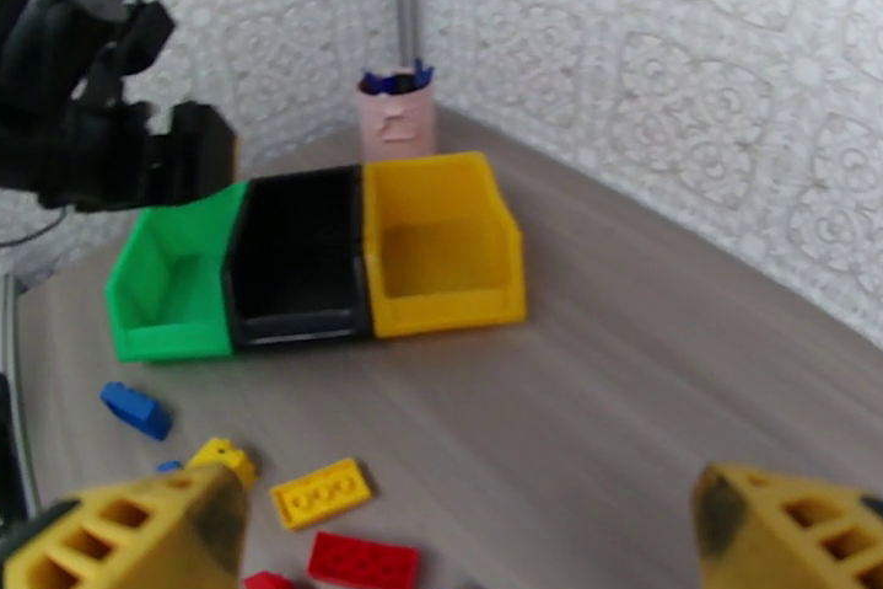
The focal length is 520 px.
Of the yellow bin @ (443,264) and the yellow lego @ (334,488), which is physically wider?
the yellow bin
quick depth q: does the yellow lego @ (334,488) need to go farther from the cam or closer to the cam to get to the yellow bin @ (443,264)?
farther
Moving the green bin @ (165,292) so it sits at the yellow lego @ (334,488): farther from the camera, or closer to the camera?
closer
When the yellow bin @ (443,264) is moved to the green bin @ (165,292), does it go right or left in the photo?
left
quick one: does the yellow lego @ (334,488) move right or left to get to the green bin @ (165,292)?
left
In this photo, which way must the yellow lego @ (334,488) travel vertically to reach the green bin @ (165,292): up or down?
up
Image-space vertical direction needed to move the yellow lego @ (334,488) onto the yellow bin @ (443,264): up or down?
up
